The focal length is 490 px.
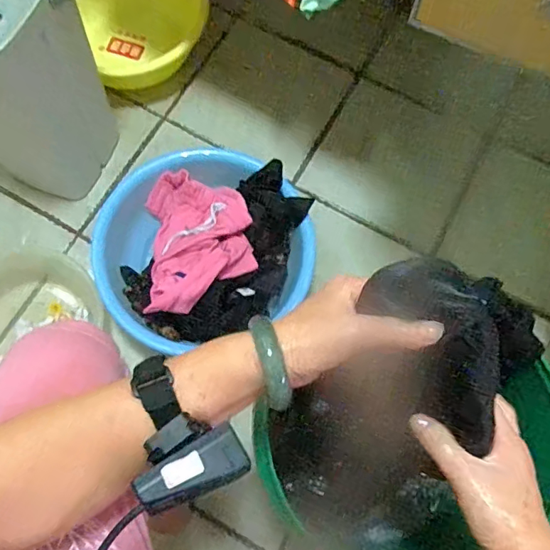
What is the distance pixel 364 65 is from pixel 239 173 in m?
0.39

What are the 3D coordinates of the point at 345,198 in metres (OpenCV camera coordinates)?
(0.134, -0.146, 0.967)

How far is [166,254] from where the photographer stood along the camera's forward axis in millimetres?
801

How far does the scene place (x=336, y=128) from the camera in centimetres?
101.7

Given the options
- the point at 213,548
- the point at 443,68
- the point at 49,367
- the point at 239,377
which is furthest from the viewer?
the point at 443,68

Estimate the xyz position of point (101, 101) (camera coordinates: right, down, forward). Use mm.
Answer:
(-319, -318, 899)

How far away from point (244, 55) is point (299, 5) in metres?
0.40

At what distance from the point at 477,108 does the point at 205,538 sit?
0.89m

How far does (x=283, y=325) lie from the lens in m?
0.34

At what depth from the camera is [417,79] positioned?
3.251ft

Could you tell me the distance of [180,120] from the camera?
100.8 centimetres

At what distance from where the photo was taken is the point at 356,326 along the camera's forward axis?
12.66 inches

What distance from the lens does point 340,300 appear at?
34.2cm

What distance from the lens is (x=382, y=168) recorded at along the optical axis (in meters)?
0.99

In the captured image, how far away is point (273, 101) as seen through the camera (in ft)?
3.42

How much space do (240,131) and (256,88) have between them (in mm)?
101

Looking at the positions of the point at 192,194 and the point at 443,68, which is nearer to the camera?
the point at 192,194

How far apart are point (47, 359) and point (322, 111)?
2.681ft

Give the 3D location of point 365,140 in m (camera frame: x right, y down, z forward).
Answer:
(0.177, -0.266, 1.007)

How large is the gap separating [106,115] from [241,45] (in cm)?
31.6

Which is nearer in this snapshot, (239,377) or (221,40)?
(239,377)

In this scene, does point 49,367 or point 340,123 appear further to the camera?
point 340,123

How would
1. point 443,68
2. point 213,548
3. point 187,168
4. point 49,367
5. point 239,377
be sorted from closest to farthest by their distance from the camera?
point 239,377
point 49,367
point 213,548
point 187,168
point 443,68
